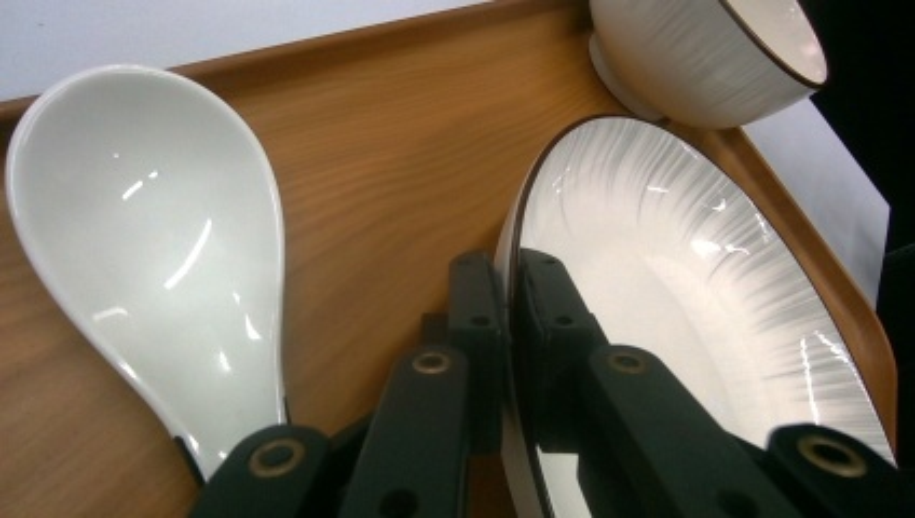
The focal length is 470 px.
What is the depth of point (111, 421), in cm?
8.5
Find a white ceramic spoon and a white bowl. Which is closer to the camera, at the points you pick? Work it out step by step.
White ceramic spoon: at (152, 236), depth ≈ 9.0 cm
White bowl: at (700, 55), depth ≈ 17.4 cm
Compare the depths: 9.0 < 17.4
Closer: white ceramic spoon
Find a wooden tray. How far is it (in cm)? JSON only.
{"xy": [378, 139], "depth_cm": 14.2}
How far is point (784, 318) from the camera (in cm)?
19.1
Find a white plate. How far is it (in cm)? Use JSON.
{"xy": [667, 268], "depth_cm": 18.7}
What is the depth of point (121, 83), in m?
0.088
